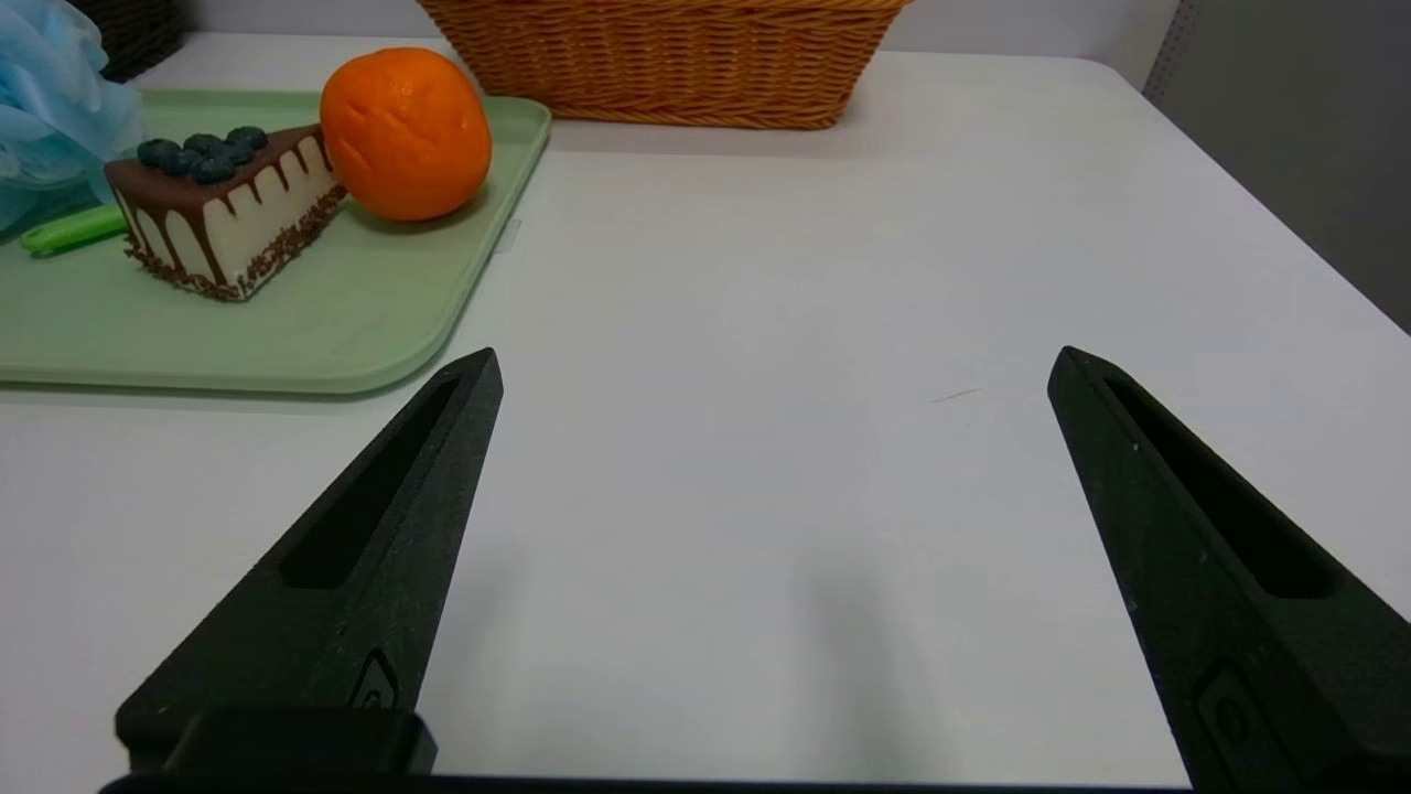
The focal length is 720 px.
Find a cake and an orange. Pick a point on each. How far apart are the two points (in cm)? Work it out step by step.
Cake: at (227, 200), depth ~ 28.3 cm
Orange: at (399, 108), depth ~ 30.1 cm
Offset across the image ~ 7.5 cm
Depth offset = 30.1 - 28.3 = 1.8 cm
Distance = sqrt(offset across the image**2 + depth offset**2) = sqrt(7.5**2 + 1.8**2) = 7.7 cm
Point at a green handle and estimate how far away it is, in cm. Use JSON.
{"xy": [100, 222], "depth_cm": 32.8}
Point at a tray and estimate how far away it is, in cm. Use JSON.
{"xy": [345, 323], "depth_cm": 29.0}
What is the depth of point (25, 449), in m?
0.239
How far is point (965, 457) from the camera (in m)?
0.245
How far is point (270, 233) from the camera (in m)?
0.309
